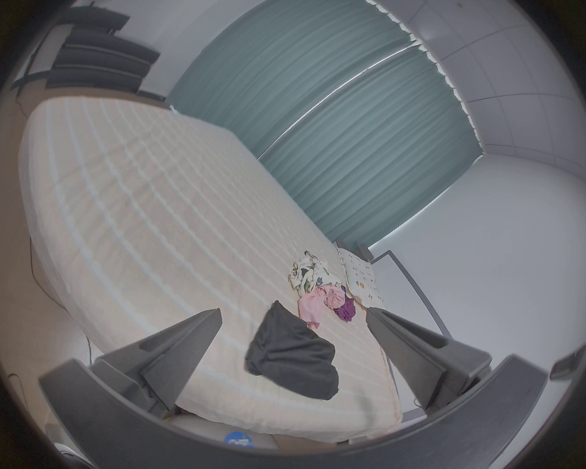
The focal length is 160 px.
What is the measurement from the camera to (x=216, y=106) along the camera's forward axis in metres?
1.42

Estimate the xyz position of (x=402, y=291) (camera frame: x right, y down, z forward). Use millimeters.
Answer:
(915, 471, 1114)

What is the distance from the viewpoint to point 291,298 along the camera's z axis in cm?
53.1

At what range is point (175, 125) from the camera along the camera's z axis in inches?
22.32

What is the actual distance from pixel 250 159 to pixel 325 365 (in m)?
1.35

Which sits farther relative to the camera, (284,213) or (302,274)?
(284,213)

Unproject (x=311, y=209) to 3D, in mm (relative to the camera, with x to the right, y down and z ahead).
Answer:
(232, -298, 1841)

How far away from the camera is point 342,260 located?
1414mm

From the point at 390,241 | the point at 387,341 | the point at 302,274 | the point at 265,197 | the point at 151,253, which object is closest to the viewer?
the point at 387,341

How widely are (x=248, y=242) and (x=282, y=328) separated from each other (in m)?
0.30

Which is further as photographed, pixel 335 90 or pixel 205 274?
pixel 335 90

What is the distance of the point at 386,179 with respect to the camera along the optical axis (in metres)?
1.57

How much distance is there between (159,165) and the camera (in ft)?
1.25

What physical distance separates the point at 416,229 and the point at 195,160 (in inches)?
80.46

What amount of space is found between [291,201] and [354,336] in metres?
1.13

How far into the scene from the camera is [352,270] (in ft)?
4.04

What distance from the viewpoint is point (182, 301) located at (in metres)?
0.25

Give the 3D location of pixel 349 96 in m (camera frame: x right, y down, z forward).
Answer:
(0.592, -1.430, 1.254)

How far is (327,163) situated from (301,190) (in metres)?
0.42

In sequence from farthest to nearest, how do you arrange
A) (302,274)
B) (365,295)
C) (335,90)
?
(335,90) > (365,295) > (302,274)

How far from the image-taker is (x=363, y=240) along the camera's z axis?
193.1cm

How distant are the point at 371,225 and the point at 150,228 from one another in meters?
2.02

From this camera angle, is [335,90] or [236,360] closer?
[236,360]
